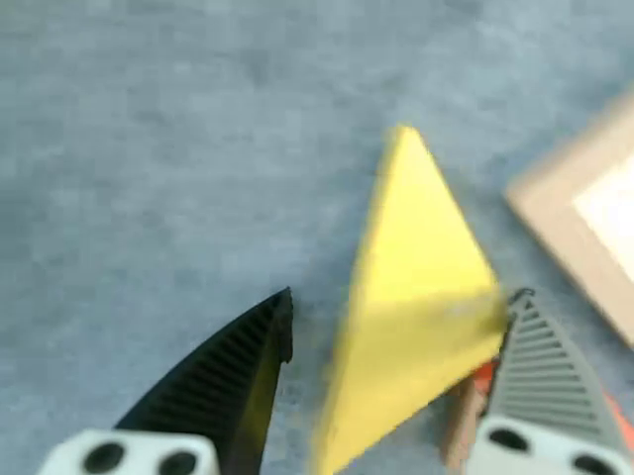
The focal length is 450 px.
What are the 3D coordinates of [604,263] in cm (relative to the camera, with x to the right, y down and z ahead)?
(7.0, 0.6, 10.8)

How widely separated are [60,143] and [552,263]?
0.414 feet

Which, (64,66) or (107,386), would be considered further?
(107,386)

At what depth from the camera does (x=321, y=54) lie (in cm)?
9.8

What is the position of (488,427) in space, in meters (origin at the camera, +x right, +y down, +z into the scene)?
(0.029, 0.032, 0.075)

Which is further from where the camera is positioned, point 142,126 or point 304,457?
point 304,457

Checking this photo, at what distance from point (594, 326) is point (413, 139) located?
7.5 cm

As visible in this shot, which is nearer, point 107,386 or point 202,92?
point 202,92

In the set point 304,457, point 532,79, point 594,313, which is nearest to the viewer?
point 532,79

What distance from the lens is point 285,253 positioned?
11.7 centimetres

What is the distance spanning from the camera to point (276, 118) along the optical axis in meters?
0.104

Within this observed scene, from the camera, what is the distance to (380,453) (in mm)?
146

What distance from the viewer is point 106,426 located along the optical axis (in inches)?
5.68

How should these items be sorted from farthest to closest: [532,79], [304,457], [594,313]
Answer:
[304,457]
[594,313]
[532,79]

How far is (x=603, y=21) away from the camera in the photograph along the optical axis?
94 mm

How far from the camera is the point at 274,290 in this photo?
122 mm

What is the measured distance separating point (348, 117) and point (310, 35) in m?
0.019

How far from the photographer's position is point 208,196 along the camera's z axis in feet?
0.367

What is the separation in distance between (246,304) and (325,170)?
4.4 centimetres

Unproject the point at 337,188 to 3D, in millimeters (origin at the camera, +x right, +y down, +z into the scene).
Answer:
(5, -12, 110)

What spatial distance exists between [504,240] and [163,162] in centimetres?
8.7

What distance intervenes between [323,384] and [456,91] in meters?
0.089

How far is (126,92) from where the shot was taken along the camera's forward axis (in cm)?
10.3
